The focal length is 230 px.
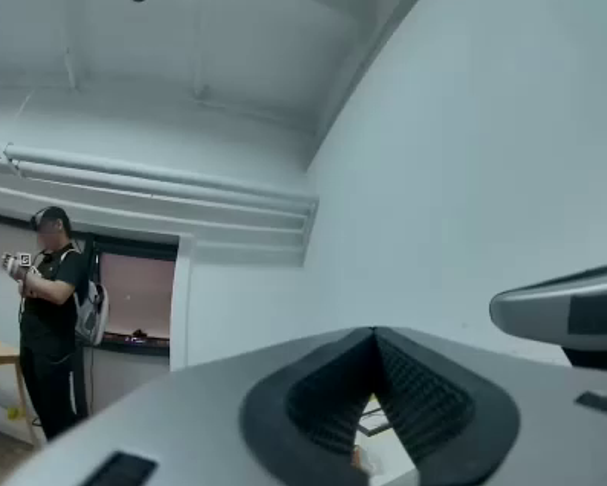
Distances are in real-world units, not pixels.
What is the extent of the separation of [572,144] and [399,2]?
1.835m

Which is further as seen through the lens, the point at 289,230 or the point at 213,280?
the point at 289,230

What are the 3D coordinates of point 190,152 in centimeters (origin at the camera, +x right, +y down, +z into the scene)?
(-103.5, -77.0, 196.3)

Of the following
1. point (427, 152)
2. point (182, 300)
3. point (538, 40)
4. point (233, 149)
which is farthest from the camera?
point (233, 149)

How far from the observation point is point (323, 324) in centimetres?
146.3

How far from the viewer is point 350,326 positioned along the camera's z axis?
3.736ft

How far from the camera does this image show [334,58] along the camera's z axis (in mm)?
1834

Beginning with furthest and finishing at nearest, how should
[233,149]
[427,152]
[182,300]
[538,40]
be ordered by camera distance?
[233,149] > [182,300] > [427,152] > [538,40]

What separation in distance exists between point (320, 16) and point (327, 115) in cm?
112.6

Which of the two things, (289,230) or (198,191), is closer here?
(198,191)

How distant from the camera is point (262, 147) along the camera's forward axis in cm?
225.0

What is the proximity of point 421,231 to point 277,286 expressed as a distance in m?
1.485

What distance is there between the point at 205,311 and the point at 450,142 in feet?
6.271

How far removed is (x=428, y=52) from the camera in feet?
2.584

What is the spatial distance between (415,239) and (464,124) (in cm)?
45.5

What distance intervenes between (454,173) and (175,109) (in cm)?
248.7

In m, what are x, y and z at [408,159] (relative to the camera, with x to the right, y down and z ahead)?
(0.437, -0.356, 0.862)

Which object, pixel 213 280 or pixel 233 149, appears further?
pixel 233 149

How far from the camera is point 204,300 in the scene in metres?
1.806

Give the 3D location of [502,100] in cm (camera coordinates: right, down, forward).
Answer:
(56.8, -42.8, 43.5)

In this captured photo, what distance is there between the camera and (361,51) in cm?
163.6

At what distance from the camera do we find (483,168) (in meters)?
0.508

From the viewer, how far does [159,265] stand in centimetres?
198.3
